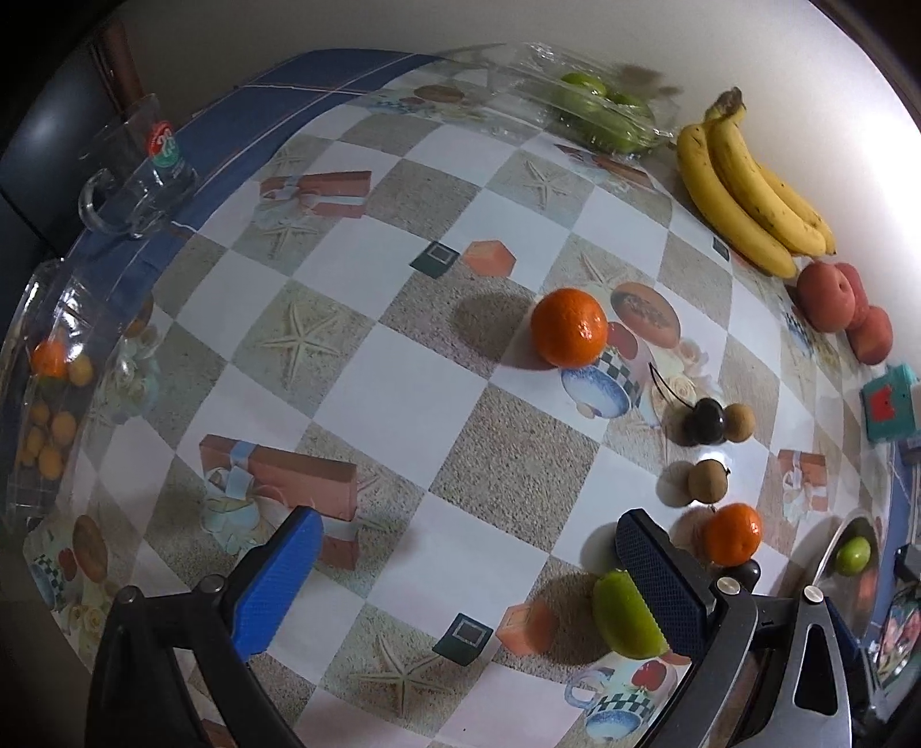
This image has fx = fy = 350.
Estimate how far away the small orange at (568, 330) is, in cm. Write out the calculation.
True span ~ 3.9 cm
Edge pixels: (568, 287), (568, 368)
Span in the image = 368 - 287 = 81 px
Depth = focal length * true span / span in the image = 350 * 3.9 / 81 = 16.9 cm
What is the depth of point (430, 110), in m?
0.24
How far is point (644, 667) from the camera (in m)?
0.14
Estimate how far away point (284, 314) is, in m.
0.18
